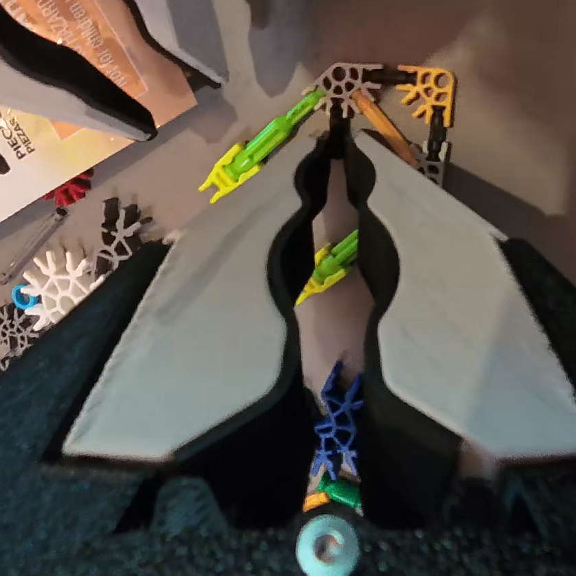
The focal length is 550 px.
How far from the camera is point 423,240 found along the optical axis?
3.70 inches

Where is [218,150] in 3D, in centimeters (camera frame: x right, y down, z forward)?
(-2.0, -4.3, 16.2)

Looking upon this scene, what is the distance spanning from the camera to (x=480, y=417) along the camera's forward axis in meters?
0.069

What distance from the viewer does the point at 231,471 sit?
74 millimetres

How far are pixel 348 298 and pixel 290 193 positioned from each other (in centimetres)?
6.5

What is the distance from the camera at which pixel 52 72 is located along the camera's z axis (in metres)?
0.112

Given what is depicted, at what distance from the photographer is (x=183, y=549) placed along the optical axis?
57 mm

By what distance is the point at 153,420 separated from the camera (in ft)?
0.237

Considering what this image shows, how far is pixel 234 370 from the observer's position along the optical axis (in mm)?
77

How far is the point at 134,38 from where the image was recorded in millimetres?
147

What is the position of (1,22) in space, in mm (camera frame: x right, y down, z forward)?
(-55, -52, 105)

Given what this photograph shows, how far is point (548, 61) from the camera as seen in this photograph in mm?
121

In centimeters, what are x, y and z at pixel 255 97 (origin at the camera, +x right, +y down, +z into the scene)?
(-0.9, -5.6, 15.2)
